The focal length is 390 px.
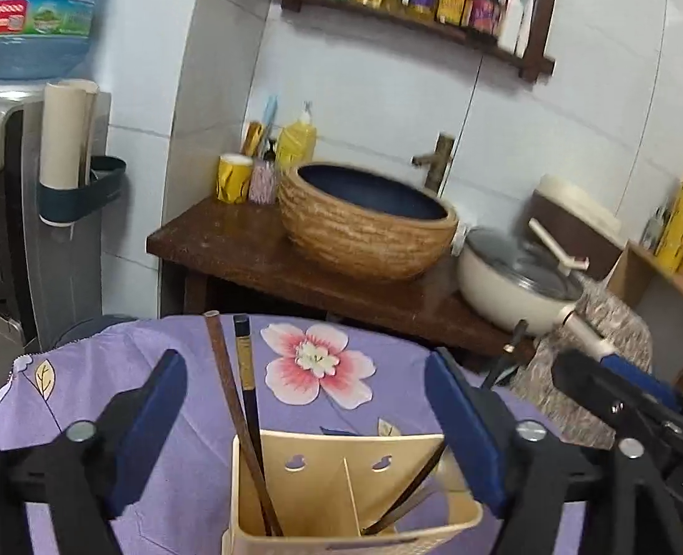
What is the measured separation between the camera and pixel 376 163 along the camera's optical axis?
1017mm

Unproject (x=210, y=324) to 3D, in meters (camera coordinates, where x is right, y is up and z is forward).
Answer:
(-0.059, -0.022, 0.167)

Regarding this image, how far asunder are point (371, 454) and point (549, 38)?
3.627ft

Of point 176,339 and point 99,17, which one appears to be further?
point 99,17

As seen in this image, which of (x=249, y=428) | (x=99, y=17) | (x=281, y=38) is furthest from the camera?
(x=281, y=38)

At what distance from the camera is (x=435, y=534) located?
0.574 feet

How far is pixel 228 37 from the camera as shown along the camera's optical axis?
2.301 feet

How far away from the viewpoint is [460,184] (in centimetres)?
101.9

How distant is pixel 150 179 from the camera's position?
0.679m

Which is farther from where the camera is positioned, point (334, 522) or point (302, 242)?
point (302, 242)

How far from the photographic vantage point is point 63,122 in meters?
0.418

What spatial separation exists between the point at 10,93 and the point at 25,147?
112 millimetres

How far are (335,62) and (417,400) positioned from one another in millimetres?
848

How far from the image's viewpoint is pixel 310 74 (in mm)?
924

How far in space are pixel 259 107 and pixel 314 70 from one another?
7.30 inches

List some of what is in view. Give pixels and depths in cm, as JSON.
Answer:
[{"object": "black chopstick", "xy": [250, 397], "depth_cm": 18.2}, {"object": "cream utensil holder", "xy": [342, 540], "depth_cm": 15.9}, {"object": "woven basin", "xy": [367, 228], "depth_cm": 64.6}, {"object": "purple flowered tablecloth", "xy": [192, 547], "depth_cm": 24.2}]

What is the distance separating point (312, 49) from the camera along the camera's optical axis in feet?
2.924

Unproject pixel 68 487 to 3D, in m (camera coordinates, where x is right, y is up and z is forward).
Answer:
(-0.053, -0.044, 0.054)
